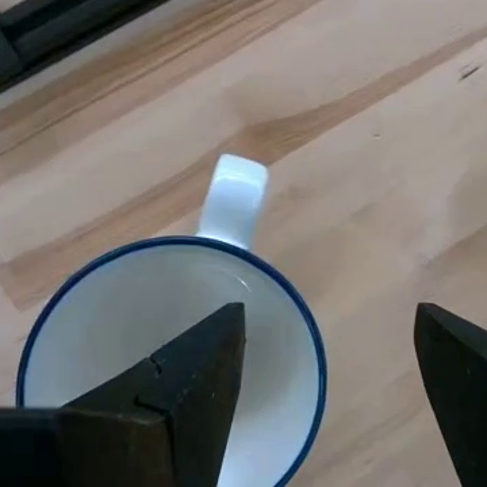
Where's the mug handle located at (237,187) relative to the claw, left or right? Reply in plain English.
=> To center on the mug handle located at (237,187), the arm must translate left.
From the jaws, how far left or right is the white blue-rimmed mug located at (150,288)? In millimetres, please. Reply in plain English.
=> With respect to the gripper tips, the lateral displacement of the white blue-rimmed mug located at (150,288) is 50 mm left.
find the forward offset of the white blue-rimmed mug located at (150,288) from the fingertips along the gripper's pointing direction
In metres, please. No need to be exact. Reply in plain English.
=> Along the tool axis, the white blue-rimmed mug located at (150,288) sits beyond the tool tip by 0.01 m.
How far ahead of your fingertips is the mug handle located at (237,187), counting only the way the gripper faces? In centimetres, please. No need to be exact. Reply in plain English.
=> To be level with the mug handle located at (237,187), the gripper must still advance 3 cm.
